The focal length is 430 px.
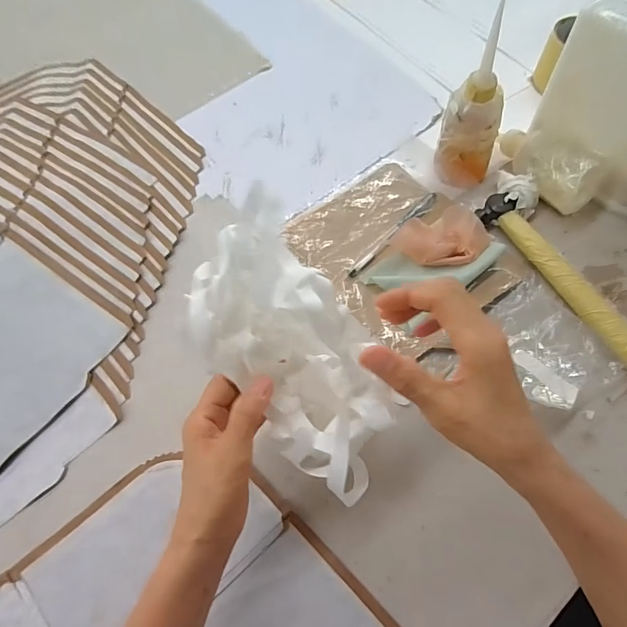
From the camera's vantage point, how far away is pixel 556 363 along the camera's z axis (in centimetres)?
38.8

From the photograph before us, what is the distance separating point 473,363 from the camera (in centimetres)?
23.4

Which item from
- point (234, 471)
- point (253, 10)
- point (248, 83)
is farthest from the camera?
point (253, 10)

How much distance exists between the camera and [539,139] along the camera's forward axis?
50.4cm

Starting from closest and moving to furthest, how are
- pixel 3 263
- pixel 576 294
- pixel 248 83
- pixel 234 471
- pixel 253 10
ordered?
pixel 234 471
pixel 576 294
pixel 3 263
pixel 248 83
pixel 253 10

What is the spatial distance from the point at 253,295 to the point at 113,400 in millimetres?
231

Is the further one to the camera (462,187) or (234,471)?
(462,187)

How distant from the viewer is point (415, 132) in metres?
0.58

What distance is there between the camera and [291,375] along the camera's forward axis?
0.32 m

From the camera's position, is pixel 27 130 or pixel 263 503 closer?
pixel 263 503

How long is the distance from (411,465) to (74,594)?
30.7cm

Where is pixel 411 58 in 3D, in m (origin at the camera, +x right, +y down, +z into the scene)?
(0.144, -0.355, 0.651)

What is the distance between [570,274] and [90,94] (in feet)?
2.24

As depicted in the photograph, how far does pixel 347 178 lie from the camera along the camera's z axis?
56.0cm

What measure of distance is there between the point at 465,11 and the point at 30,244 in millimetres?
681

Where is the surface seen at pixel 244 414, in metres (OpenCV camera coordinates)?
(-0.044, 0.068, 0.280)

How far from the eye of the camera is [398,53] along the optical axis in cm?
66.2

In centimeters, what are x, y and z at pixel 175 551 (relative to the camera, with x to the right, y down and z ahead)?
(-8.7, 15.3, 26.5)

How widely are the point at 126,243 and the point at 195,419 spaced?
302 millimetres

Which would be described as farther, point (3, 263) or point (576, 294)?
point (3, 263)

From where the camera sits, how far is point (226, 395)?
30.9 centimetres

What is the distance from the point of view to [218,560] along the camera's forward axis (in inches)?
10.76

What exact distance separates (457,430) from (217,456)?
0.15m
